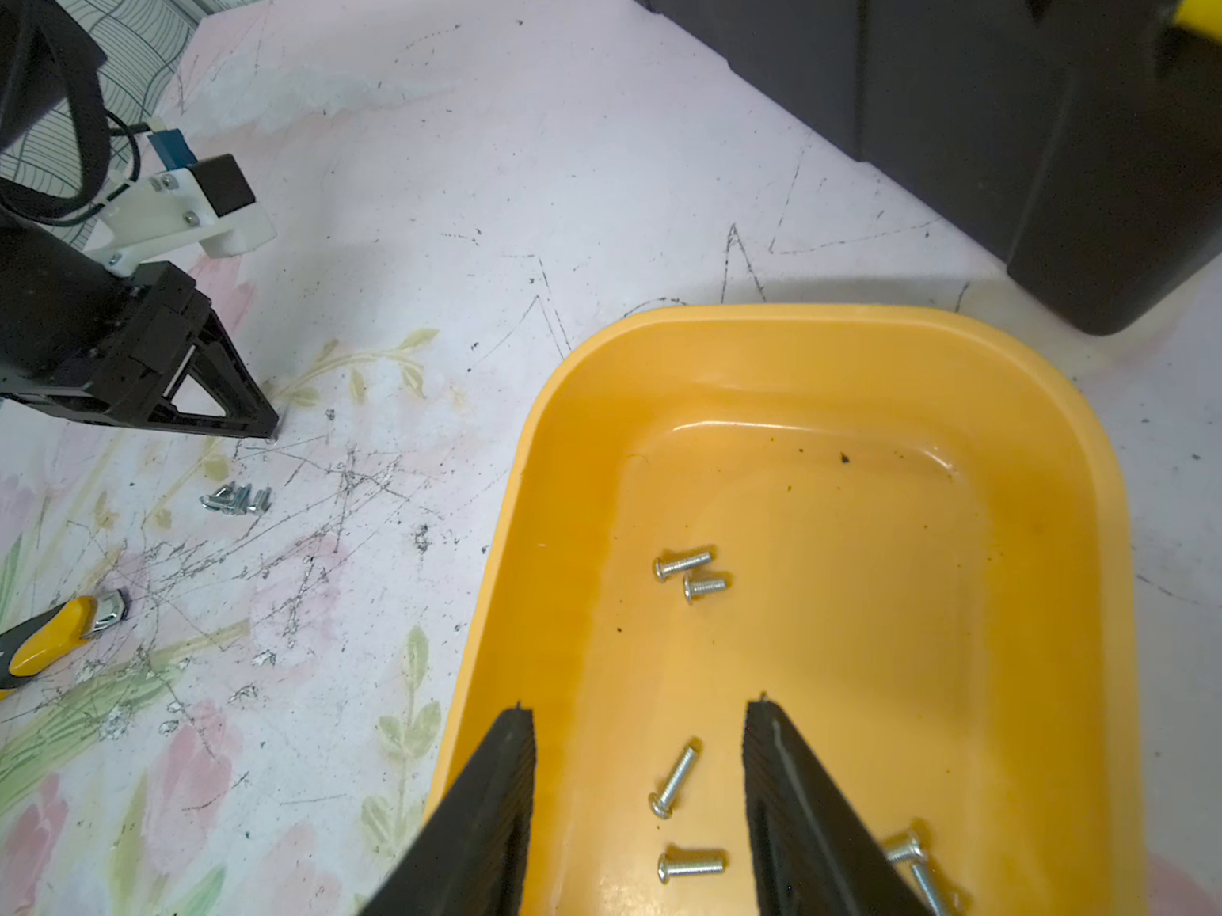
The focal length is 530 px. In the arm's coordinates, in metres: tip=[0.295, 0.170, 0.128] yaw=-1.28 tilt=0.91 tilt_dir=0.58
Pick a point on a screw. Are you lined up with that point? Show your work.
Screw: pixel (664, 799)
Spot straight below the gripper: (742, 703)
Gap right in the image ≈ -0.029 m
Gap up in the image ≈ -0.029 m
Image right, in the arm's axes = (cos(yaw), sin(yaw)) = (cos(-1.28), sin(-1.28)) = (0.287, -0.958)
Image up, in the arm's axes = (-sin(yaw), cos(yaw)) = (0.958, 0.287)
Move = gap right × image right + gap up × image up = -0.029 × (0.287, -0.958) + (-0.029) × (0.958, 0.287) = (-0.036, 0.019) m
New position = tip + move = (0.295, 0.170) + (-0.036, 0.019) = (0.259, 0.189) m
Length of the move = √((-0.036)² + 0.019²) = 0.041 m
Lined up (within 0.02 m)? 0.041 ≥ 0.02, so no
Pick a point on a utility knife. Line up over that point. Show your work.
Utility knife: pixel (40, 640)
Spot straight below the gripper: (742, 703)
Gap right in the image ≈ -0.434 m
Gap up in the image ≈ 0.021 m
Image right, in the arm's axes = (cos(yaw), sin(yaw)) = (cos(-1.28), sin(-1.28)) = (0.287, -0.958)
Image up, in the arm's axes = (-sin(yaw), cos(yaw)) = (0.958, 0.287)
Move = gap right × image right + gap up × image up = -0.434 × (0.287, -0.958) + 0.021 × (0.958, 0.287) = (-0.104, 0.422) m
New position = tip + move = (0.295, 0.170) + (-0.104, 0.422) = (0.191, 0.592) m
Length of the move = √((-0.104)² + 0.422²) = 0.435 m
Lined up before the move (within 0.02 m)? 0.435 ≥ 0.02, so no
